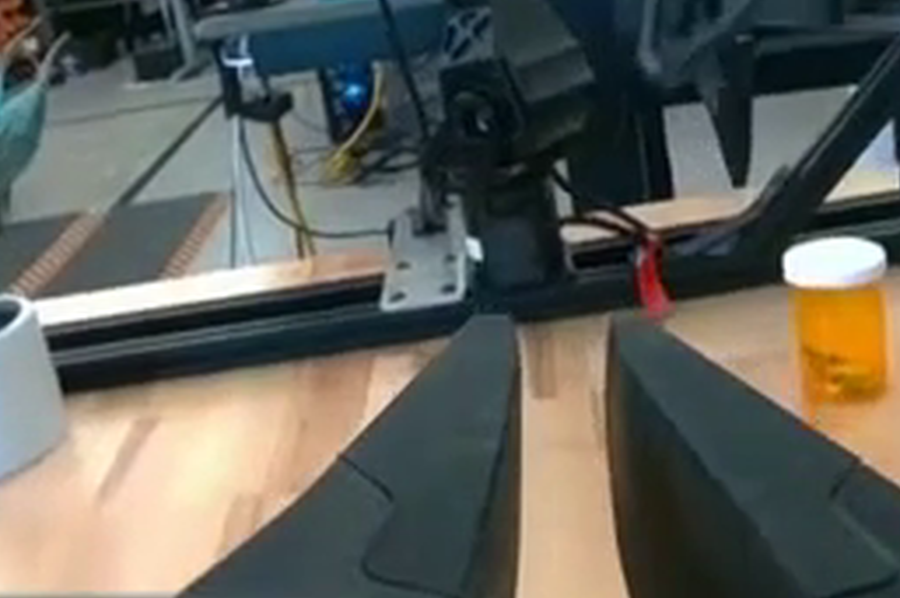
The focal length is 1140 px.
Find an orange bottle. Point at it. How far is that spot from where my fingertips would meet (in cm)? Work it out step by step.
Where the fingertips would meet: pixel (567, 366), depth ≈ 11.0 cm
Orange bottle: pixel (838, 316), depth ≈ 51.2 cm
Forward = object depth - fingertip depth = 51.2 - 11.0 = 40.2 cm
Right of the fingertips ≈ 16.0 cm
Down from the fingertips ≈ 4.8 cm
Total distance = √(forward² + right² + down²) = √(40.2² + 16.0² + 4.8²) = 43.5 cm
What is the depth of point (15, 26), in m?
4.973
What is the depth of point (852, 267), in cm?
50.7
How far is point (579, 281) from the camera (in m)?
0.664
